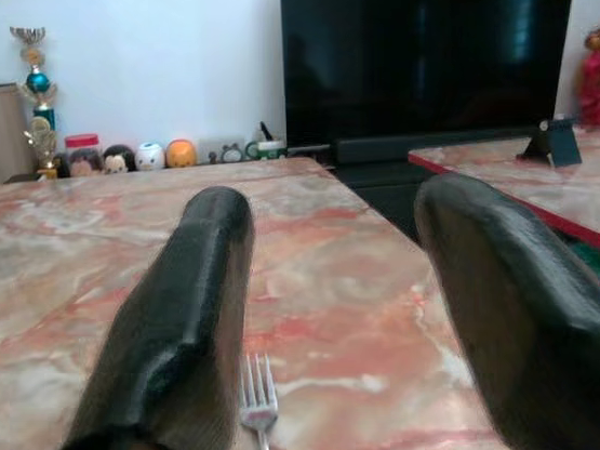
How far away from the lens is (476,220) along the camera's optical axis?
78mm

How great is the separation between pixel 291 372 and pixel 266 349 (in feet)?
0.10

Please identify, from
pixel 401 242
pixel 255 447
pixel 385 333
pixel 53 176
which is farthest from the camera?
pixel 53 176

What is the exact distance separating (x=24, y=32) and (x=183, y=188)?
95.3cm

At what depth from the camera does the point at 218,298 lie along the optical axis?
63 millimetres

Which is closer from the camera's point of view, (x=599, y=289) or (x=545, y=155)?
(x=599, y=289)

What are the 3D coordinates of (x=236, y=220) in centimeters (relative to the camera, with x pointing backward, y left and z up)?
(-8.6, 1.2, 0.1)

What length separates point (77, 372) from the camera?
0.984ft

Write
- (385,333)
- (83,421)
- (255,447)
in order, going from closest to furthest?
1. (83,421)
2. (255,447)
3. (385,333)

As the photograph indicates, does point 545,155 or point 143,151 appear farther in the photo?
point 143,151

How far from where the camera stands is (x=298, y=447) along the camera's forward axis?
0.24m

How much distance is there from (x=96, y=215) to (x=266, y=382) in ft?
1.43

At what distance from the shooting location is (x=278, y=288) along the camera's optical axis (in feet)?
1.31

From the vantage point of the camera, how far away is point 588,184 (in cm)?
63.9

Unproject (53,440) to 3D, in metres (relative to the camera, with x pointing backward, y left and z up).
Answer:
(-0.246, 0.138, -0.121)

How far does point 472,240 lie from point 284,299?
12.30 inches

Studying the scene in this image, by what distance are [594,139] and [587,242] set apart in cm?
53.2

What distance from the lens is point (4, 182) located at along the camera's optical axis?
111.6 centimetres

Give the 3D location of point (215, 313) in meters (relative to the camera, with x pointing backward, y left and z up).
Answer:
(-0.061, 0.012, -0.012)

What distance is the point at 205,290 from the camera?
62 millimetres

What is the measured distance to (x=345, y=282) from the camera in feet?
1.32

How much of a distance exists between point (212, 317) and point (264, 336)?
28.0 cm

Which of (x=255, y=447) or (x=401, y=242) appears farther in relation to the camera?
(x=401, y=242)
